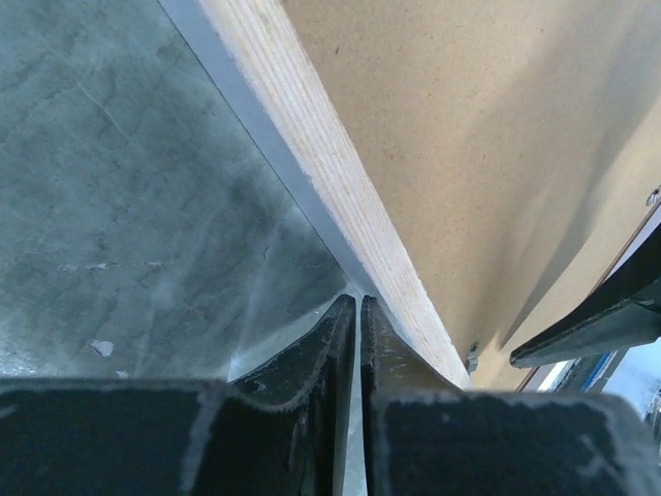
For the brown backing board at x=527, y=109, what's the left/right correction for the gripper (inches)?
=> 2.6in right.
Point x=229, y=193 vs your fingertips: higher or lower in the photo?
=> Higher.
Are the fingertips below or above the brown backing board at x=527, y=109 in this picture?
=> Below.
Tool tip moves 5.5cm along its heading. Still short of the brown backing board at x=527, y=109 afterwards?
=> Yep.
